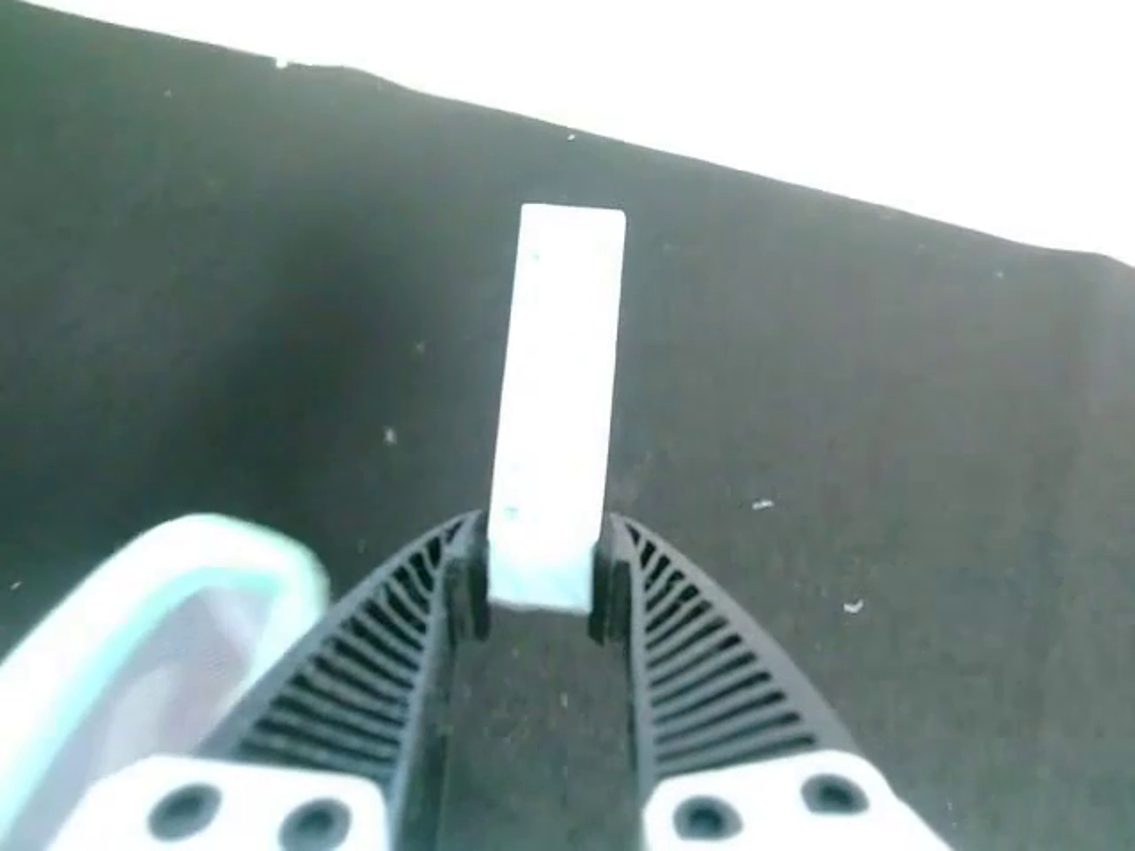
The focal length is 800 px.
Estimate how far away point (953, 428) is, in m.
0.393
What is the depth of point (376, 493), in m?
0.393
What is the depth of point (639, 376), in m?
0.414
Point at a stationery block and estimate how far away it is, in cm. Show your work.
Pixel: (559, 392)
Edges: (536, 606), (576, 208)
Apparent size = √((576 - 536)² + (606 - 208)²) = 400 px
Real size ≈ 7.1 cm
Depth = focal length × real size / apparent size = 800 × 7.1 / 400 = 14.2 cm
